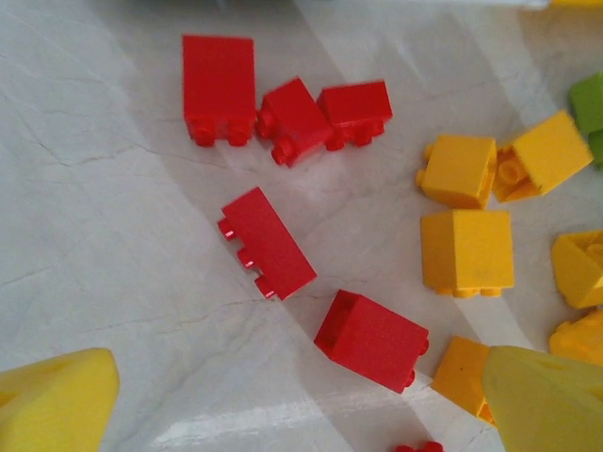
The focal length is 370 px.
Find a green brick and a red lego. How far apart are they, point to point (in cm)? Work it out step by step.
Green brick: at (587, 91), depth ≈ 21.8 cm
Red lego: at (270, 250), depth ≈ 16.0 cm
Offset across the image ≈ 20.6 cm
Depth offset = 21.8 - 16.0 = 5.8 cm
Straight-line distance = sqrt(offset across the image^2 + depth offset^2) = sqrt(20.6^2 + 5.8^2) = 21.4 cm
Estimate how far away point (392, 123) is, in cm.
21.0
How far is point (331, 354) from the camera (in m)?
0.162
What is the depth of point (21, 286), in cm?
17.0
